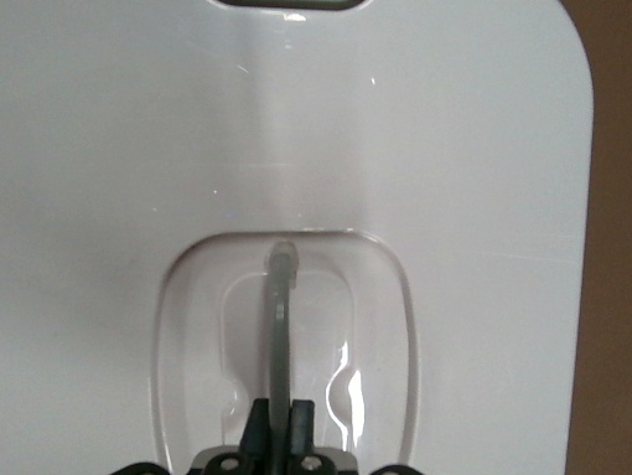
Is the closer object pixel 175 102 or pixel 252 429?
pixel 252 429

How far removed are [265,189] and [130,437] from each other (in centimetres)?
12.3

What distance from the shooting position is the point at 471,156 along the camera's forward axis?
210 millimetres

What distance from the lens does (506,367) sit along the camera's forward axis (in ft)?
0.73

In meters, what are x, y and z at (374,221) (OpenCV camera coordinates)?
(0.026, -0.007, 0.214)

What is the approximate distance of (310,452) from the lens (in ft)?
0.40

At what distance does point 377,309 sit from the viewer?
21.7cm

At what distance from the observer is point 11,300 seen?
7.58 inches

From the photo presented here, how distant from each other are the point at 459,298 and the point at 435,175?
57 mm

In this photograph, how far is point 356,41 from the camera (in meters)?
0.20

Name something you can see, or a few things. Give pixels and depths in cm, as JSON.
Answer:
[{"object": "lid", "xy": [99, 208], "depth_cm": 19.6}]

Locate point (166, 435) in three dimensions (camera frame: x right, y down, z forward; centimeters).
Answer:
(-6.6, 8.8, 20.6)

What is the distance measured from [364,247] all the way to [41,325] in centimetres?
14.2

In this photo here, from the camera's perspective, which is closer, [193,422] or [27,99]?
[27,99]

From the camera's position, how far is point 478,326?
0.22 m

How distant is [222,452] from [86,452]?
11.0cm

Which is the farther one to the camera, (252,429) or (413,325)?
(413,325)

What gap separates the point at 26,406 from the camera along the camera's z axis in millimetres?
195
